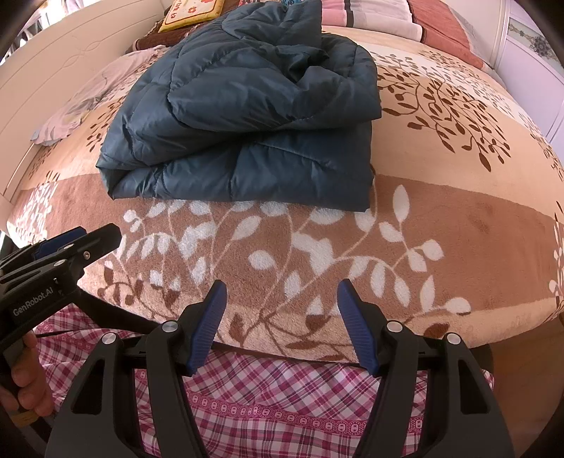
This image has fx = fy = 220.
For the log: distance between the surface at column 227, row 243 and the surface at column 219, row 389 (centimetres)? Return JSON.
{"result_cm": 15.3}
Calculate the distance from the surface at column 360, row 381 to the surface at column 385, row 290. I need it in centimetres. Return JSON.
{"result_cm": 8.6}
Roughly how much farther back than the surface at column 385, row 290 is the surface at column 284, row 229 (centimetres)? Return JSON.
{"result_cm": 2.9}
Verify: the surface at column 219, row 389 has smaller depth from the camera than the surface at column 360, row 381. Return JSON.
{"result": false}
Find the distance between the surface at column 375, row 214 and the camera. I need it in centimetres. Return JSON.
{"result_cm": 17.8}
